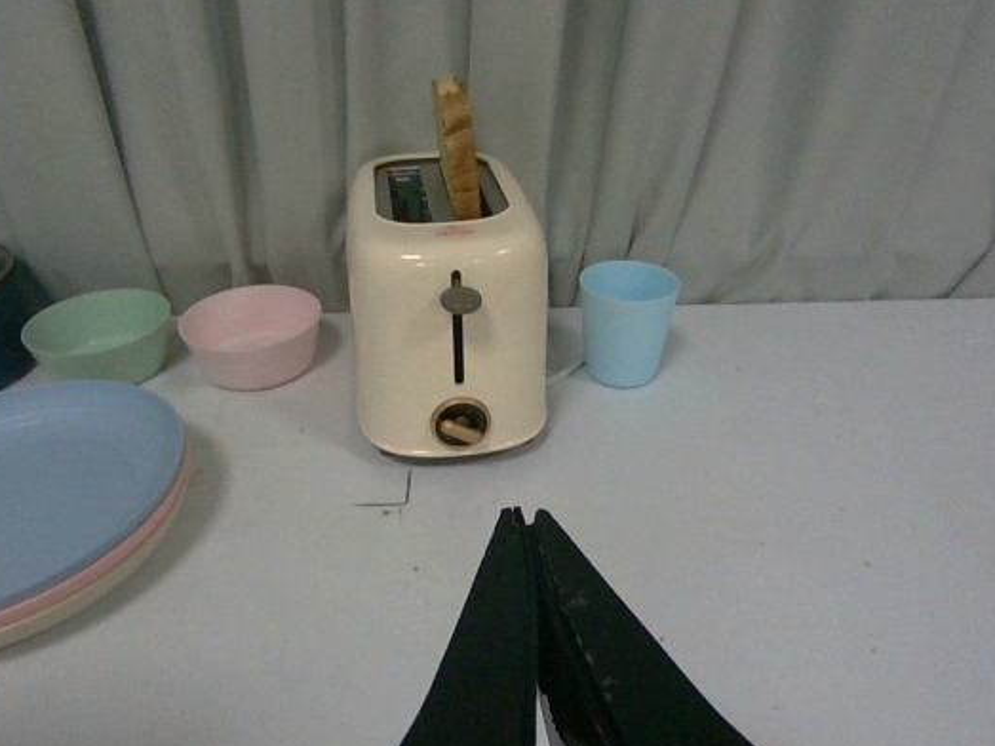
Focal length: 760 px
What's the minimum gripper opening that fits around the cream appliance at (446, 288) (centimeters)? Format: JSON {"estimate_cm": 12.3}
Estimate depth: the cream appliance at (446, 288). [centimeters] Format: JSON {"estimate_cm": 44.8}
